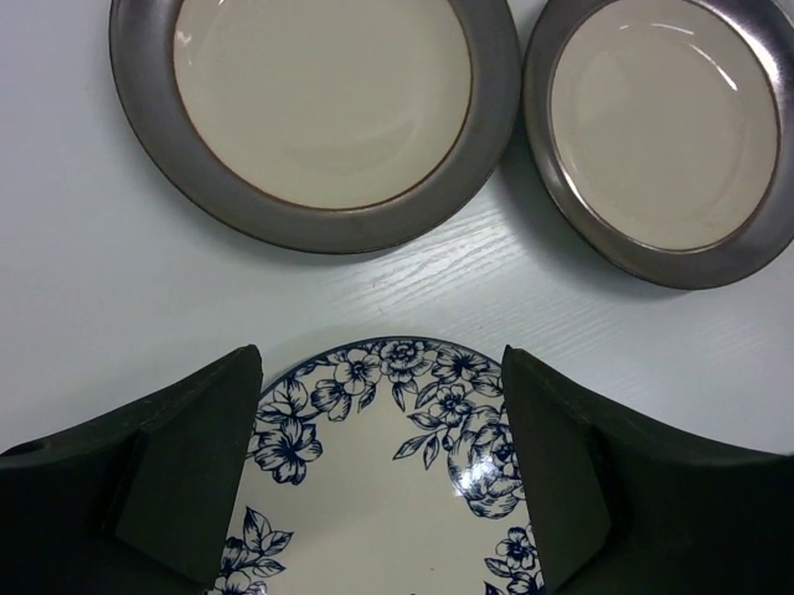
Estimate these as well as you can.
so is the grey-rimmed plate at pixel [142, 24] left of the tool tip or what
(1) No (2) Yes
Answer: (2)
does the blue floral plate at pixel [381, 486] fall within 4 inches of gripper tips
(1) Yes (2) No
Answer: (2)
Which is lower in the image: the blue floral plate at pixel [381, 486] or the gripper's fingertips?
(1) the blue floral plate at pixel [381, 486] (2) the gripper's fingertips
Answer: (1)
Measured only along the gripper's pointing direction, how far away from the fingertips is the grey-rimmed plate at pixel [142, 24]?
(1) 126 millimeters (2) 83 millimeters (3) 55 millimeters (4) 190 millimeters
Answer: (4)
